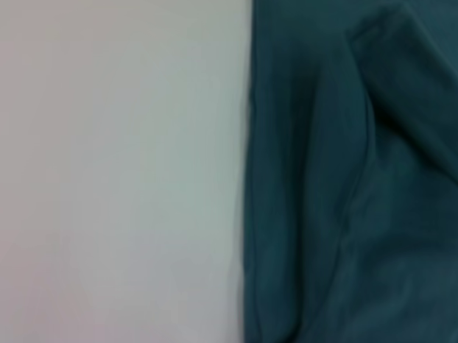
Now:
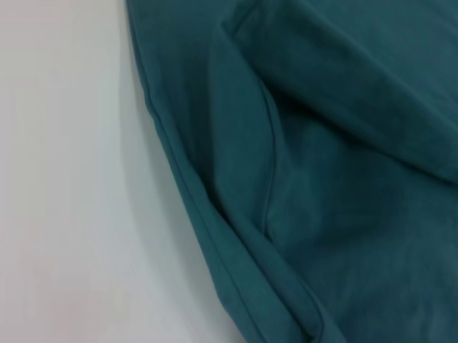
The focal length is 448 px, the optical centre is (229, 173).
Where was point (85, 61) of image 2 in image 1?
[213, 39]
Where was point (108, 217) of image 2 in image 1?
[217, 179]
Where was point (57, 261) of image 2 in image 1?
[174, 205]
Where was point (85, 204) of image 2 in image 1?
[200, 162]
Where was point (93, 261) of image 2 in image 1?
[202, 213]
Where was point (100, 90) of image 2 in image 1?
[222, 67]
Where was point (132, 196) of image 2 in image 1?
[238, 165]
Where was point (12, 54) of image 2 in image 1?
[156, 18]
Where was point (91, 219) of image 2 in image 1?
[204, 177]
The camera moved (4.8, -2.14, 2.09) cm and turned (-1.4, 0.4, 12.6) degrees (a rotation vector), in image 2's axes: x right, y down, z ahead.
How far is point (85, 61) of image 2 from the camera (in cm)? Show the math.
Match in image 1: (213, 39)
Lens distortion: small
With the camera's turn undone = (213, 39) rotated by (1.4, -0.4, -12.6) degrees = (179, 34)
Disparity in x = 179 - 85 = 94 px
Pixels from centre = 179 - 229 = -50 px
Depth = (focal length * move right - pixels from centre * move ahead) / disparity = (448 * 4.8 - (-50) * 2.09) / 94 = (2150.4 - (-104.5)) / 94 = 2254.9 / 94 = 24.0 cm
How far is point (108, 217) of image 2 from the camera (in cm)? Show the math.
Match in image 1: (217, 179)
Lens distortion: small
With the camera's turn undone = (217, 179) rotated by (1.4, -0.4, -12.6) degrees = (214, 171)
Disparity in x = 214 - 108 = 106 px
Pixels from centre = 214 - 229 = -15 px
Depth = (focal length * move right - pixels from centre * move ahead) / disparity = (448 * 4.8 - (-15) * 2.09) / 106 = (2150.4 - (-31.35)) / 106 = 2181.75 / 106 = 20.6 cm
